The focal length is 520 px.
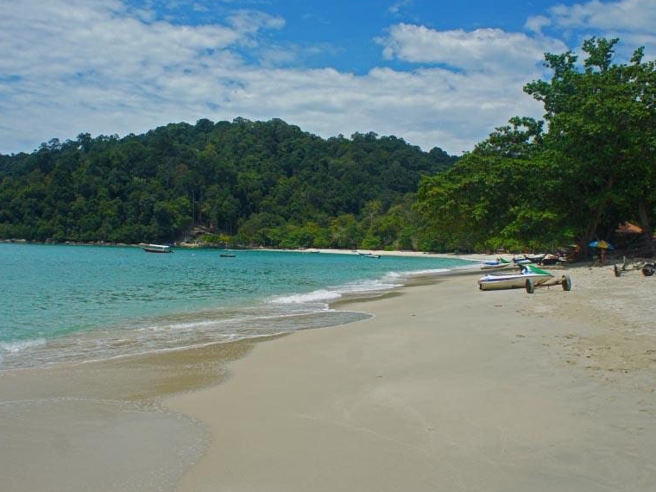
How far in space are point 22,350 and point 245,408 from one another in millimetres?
6681

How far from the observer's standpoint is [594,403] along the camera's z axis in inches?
245

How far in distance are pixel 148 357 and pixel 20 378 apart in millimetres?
2285

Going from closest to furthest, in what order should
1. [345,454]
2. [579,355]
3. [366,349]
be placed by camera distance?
[345,454] → [579,355] → [366,349]

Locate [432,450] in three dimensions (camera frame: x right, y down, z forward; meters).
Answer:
(1.01, 1.98, 5.05)

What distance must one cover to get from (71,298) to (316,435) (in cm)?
1800

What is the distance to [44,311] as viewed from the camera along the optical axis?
54.0ft

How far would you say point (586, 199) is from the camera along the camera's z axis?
33.8m

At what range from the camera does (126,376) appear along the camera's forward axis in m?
8.21

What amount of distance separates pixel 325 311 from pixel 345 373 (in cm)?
895

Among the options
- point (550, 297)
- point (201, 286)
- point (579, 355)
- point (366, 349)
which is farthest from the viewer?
point (201, 286)

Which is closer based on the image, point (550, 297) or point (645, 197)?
point (550, 297)

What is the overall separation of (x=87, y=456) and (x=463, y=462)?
3.56 m

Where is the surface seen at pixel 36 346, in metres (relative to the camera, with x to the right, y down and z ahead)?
(-6.39, 2.21, 10.96)

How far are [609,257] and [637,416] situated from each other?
1265 inches

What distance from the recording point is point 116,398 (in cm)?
694

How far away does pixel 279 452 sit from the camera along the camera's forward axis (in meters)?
5.02

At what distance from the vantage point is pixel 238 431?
5.68 meters

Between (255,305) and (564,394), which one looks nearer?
(564,394)

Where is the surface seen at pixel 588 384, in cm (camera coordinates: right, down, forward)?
(340, 182, 699)

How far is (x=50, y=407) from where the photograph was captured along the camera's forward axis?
6.43 meters

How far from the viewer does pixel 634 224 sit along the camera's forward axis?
3723 centimetres

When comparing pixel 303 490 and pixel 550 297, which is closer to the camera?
pixel 303 490
